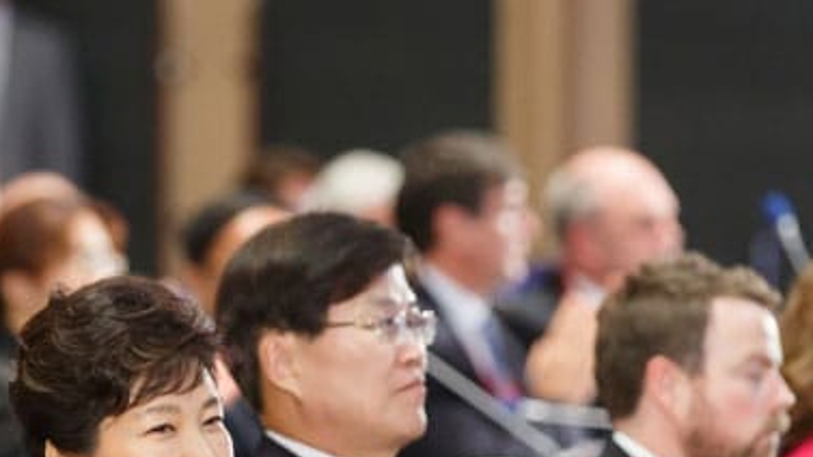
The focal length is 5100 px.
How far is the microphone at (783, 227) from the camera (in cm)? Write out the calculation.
Opposite edges: (769, 191), (806, 268)
True size parallel to the image plane ≈ 27.7 cm
Size in pixels = √((806 − 769)² + (268 − 191)²) = 85 px
Distance = focal length × true size / size in pixels = 5100 × 27.7 / 85 = 1662.0 cm
